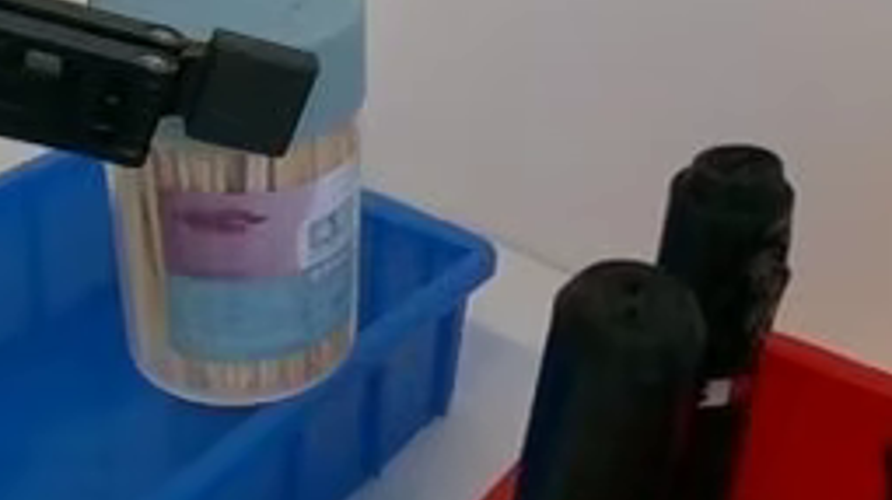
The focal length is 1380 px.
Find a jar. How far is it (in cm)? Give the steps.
Pixel: (239, 243)
Opposite edges: (113, 173), (358, 173)
Apparent span = 358 − 113 = 245 px
Physical span ≈ 4.5 cm
Distance from the camera = focal length × physical span / apparent span = 1380 × 4.5 / 245 = 25.3 cm
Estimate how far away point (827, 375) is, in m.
0.498
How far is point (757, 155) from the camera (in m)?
0.425
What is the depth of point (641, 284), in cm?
34.0
